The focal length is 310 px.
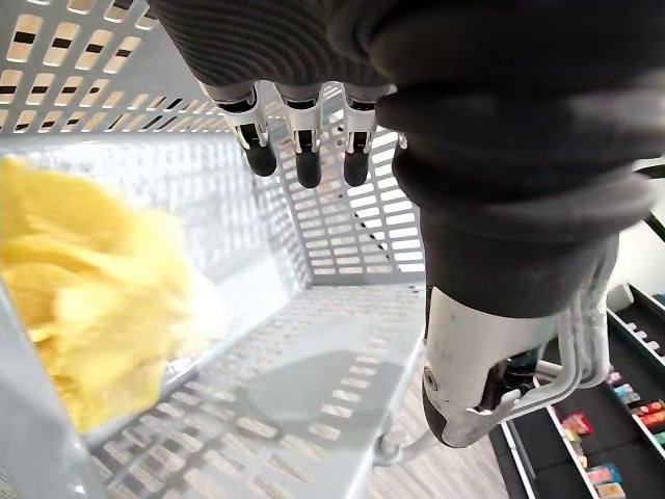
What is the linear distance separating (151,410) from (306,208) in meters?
0.257

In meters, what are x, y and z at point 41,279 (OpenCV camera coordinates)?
(-0.137, 0.009, 0.142)

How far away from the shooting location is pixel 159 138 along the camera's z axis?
0.273 m

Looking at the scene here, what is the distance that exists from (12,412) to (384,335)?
0.218 m

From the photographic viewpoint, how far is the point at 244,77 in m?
0.087

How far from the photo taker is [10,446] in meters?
0.081

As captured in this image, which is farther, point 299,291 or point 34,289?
point 299,291

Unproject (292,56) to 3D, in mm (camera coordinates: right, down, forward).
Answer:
(-12, -48, 75)

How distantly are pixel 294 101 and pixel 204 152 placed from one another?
22.7 cm

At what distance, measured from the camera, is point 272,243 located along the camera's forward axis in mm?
380

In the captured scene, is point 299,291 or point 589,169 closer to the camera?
point 589,169

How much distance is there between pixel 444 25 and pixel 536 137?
22 mm

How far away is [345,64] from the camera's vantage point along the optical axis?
77 millimetres

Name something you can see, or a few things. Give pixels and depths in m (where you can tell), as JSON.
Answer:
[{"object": "grey slotted plastic basket", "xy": [353, 238], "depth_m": 0.373}, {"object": "yellow leafy cabbage", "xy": [83, 313]}]

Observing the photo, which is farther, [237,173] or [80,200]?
[237,173]

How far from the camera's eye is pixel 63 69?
0.159 metres

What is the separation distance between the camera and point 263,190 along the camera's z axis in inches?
14.84

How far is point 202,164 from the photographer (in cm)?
31.1
